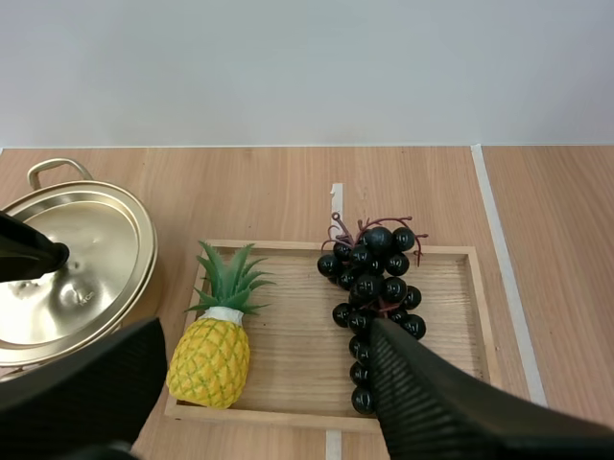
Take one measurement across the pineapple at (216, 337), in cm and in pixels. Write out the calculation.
Actual size ≈ 12.2 cm
Edges: (200, 404), (239, 249)
Apparent size = √((239 - 200)² + (404 - 249)²) = 160 px
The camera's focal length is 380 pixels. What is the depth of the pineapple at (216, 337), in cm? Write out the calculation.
Distance = focal length · actual size / apparent size = 380 · 12.2 / 160 = 29.0 cm
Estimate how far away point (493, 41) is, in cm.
32.9
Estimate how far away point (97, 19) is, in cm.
33.3
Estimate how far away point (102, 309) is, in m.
0.29
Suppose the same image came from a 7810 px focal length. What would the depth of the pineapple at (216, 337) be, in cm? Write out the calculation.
Distance = focal length · actual size / apparent size = 7810 · 12.2 / 160 = 595.5 cm
